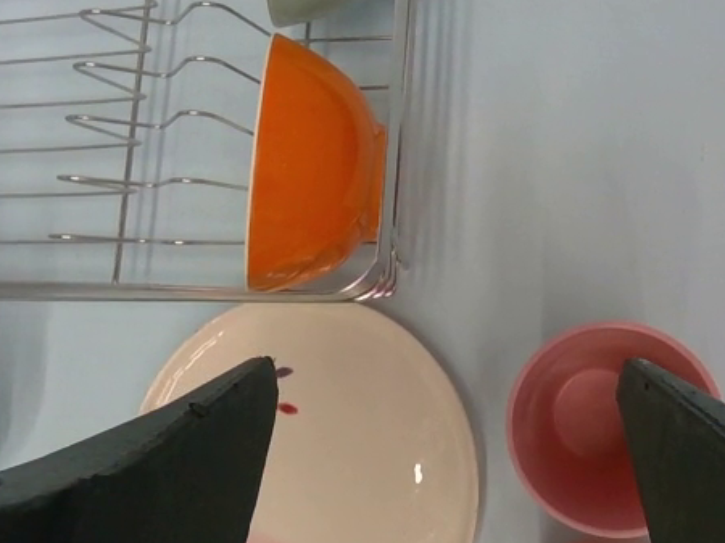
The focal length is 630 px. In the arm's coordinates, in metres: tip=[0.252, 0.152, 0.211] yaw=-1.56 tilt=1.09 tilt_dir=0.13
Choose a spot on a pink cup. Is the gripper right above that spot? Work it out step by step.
Pink cup: at (566, 440)
Going straight down, the gripper lands at: (503, 392)
Gap right in the image ~ 0.019 m
Gap up in the image ~ -0.021 m
Image right, in the arm's axes = (cos(yaw), sin(yaw)) = (cos(-1.56), sin(-1.56)) = (0.011, -1.000)
Image up, in the arm's axes = (-sin(yaw), cos(yaw)) = (1.000, 0.011)
Move = gap right * image right + gap up * image up = 0.019 * (0.011, -1.000) + (-0.021) * (1.000, 0.011) = (-0.021, -0.019) m
Goal = tip + move = (0.252, 0.152) + (-0.021, -0.019) = (0.231, 0.133) m
Distance to move = sqrt((-0.021)**2 + (-0.019)**2) = 0.028 m
Lined up (within 0.02 m)? 0.028 >= 0.02, so no
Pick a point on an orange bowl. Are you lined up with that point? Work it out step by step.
Orange bowl: at (319, 145)
Going straight down, the gripper lands at: (503, 392)
Gap right in the image ~ -0.065 m
Gap up in the image ~ 0.095 m
Image right, in the arm's axes = (cos(yaw), sin(yaw)) = (cos(-1.56), sin(-1.56)) = (0.011, -1.000)
Image up, in the arm's axes = (-sin(yaw), cos(yaw)) = (1.000, 0.011)
Move = gap right * image right + gap up * image up = -0.065 * (0.011, -1.000) + 0.095 * (1.000, 0.011) = (0.094, 0.066) m
Goal = tip + move = (0.252, 0.152) + (0.094, 0.066) = (0.346, 0.218) m
Distance to move = sqrt(0.094**2 + 0.066**2) = 0.115 m
Lined up (within 0.02 m)? 0.115 >= 0.02, so no
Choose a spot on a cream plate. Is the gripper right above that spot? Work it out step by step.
Cream plate: at (363, 529)
Going straight down, the gripper lands at: (503, 392)
Gap right in the image ~ -0.092 m
Gap up in the image ~ -0.068 m
Image right, in the arm's axes = (cos(yaw), sin(yaw)) = (cos(-1.56), sin(-1.56)) = (0.011, -1.000)
Image up, in the arm's axes = (-sin(yaw), cos(yaw)) = (1.000, 0.011)
Move = gap right * image right + gap up * image up = -0.092 * (0.011, -1.000) + (-0.068) * (1.000, 0.011) = (-0.069, 0.091) m
Goal = tip + move = (0.252, 0.152) + (-0.069, 0.091) = (0.183, 0.243) m
Distance to move = sqrt((-0.069)**2 + 0.091**2) = 0.114 m
Lined up (within 0.02 m)? 0.114 >= 0.02, so no
